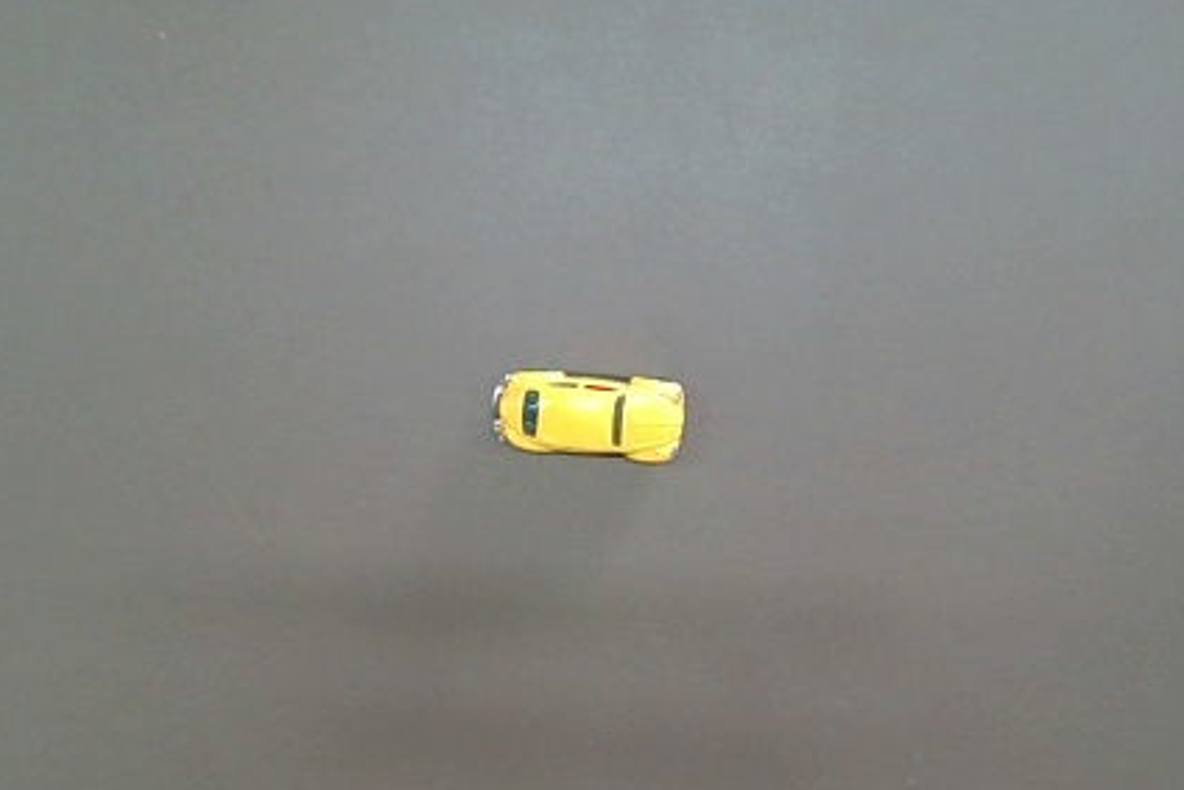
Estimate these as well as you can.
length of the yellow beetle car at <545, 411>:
0.110 m
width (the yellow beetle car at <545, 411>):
0.045 m
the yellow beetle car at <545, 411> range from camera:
0.607 m
